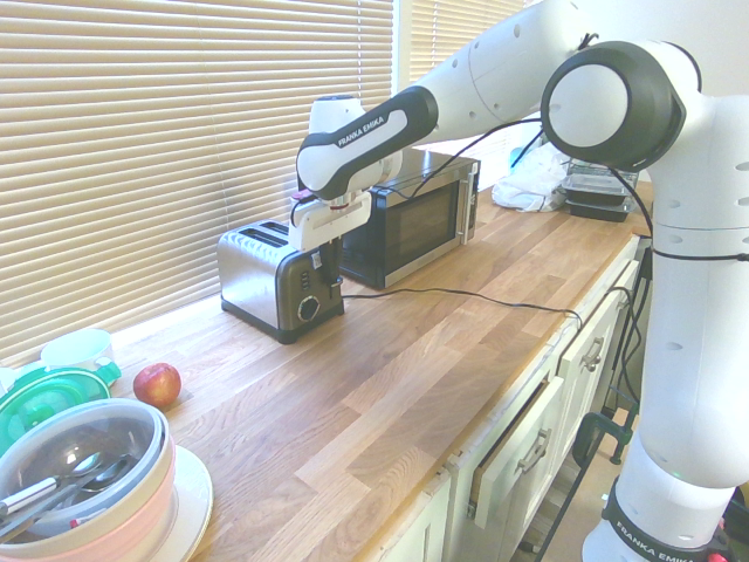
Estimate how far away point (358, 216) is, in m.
0.929
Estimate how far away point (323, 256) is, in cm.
92.5
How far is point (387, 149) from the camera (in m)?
0.606
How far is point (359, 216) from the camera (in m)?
0.932
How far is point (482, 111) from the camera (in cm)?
55.3
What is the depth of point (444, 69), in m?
0.561
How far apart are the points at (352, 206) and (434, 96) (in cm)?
37.1
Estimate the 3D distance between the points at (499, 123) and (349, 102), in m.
0.284
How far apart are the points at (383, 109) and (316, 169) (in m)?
0.138
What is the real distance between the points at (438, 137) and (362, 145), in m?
0.102
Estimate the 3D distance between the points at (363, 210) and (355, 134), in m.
0.315
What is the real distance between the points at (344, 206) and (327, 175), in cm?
19.0
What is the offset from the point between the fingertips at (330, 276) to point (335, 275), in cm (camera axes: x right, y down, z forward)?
1.0, -0.2, -0.8
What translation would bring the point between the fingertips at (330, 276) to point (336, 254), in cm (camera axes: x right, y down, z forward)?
1.4, -4.3, -3.2
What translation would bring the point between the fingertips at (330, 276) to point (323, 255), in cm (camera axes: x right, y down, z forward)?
-1.0, -4.1, -3.9
